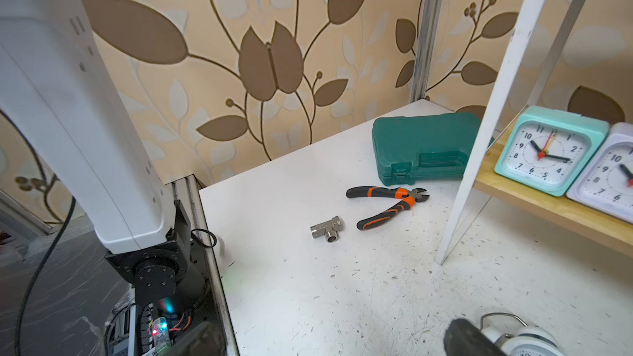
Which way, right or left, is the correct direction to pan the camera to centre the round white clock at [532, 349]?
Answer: right
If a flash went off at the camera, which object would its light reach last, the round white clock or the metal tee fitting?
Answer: the metal tee fitting
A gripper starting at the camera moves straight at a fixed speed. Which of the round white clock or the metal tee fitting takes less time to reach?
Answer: the round white clock
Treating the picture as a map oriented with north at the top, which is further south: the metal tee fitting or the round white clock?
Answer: the round white clock
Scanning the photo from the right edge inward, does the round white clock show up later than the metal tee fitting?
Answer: no
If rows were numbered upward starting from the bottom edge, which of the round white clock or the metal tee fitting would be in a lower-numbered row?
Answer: the round white clock
